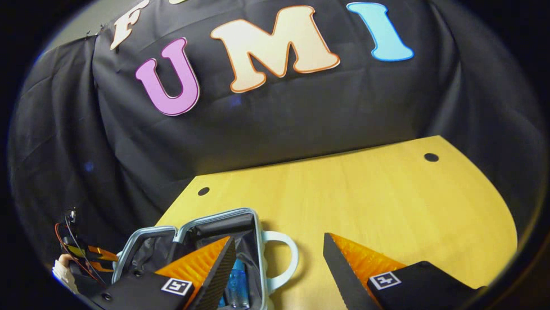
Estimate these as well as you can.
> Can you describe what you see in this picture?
Two orange and black gripper fingers reach over a light wooden table with an open light blue case on it, in front of a black curtain decorated with colourful letters.
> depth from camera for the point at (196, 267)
I'd say 9.1 centimetres.
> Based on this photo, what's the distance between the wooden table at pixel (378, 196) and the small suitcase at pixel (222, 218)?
41.3 centimetres
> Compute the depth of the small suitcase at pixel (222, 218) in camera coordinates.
The small suitcase at pixel (222, 218) sits about 42.2 centimetres away.
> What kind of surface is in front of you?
A light wood-look tabletop
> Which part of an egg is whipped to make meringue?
The egg white
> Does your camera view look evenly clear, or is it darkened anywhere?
The middle is bright and fairly clear, but the corners are dark, as with a fisheye lens.
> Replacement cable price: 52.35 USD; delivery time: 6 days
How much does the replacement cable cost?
The replacement cable costs 52.35 USD.
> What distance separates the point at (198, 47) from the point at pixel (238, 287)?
Roughly 79.8 centimetres.
